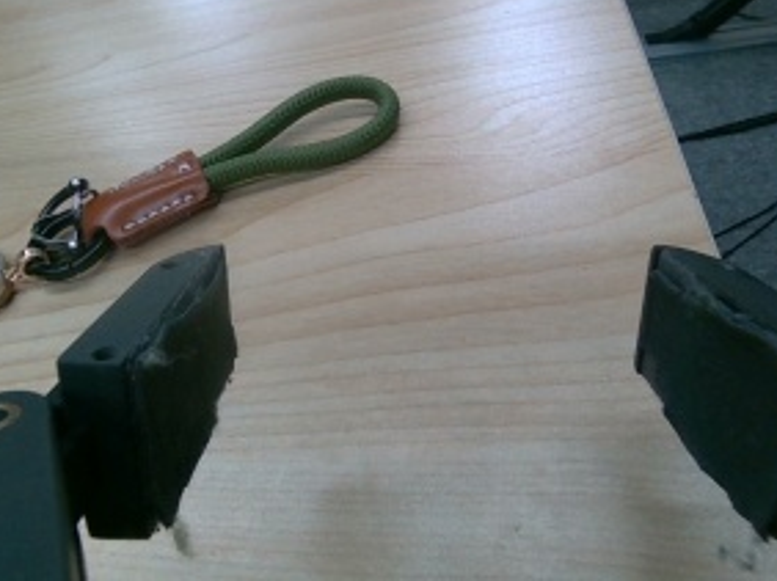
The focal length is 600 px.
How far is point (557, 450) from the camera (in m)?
0.117
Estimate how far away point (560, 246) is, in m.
0.149
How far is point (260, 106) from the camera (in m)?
0.216
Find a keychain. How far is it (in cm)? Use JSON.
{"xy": [89, 221], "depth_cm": 17.6}
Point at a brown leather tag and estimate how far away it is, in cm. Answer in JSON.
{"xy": [133, 210], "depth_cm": 17.5}
